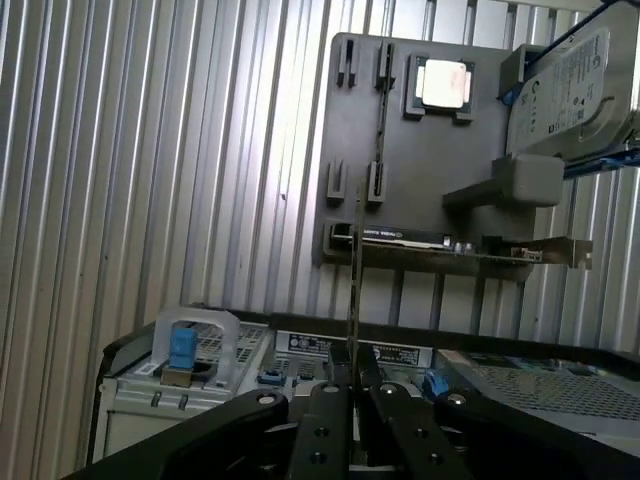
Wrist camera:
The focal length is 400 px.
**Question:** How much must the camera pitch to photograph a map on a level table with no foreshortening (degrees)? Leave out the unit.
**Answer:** 3

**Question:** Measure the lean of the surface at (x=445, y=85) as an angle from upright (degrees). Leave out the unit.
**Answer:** 89

